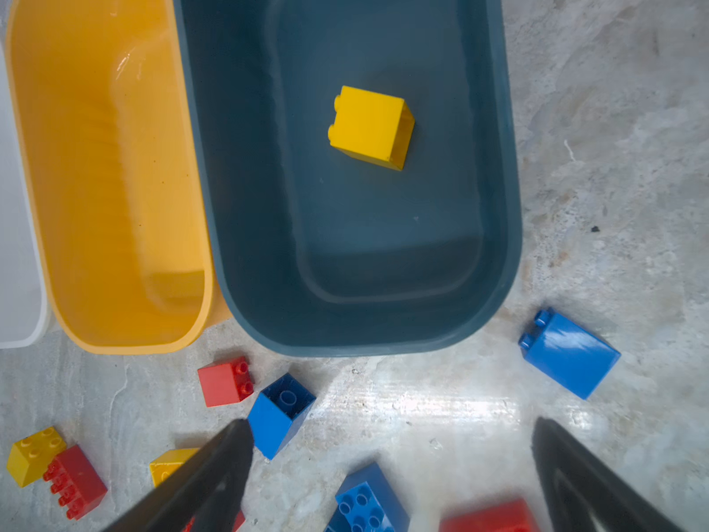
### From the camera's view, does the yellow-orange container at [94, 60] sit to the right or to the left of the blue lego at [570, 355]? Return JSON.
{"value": "left"}

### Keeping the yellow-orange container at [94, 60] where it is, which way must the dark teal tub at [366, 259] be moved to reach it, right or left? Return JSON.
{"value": "left"}

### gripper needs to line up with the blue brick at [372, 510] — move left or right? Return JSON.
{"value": "left"}

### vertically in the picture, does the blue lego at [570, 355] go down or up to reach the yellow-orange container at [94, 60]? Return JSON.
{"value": "up"}

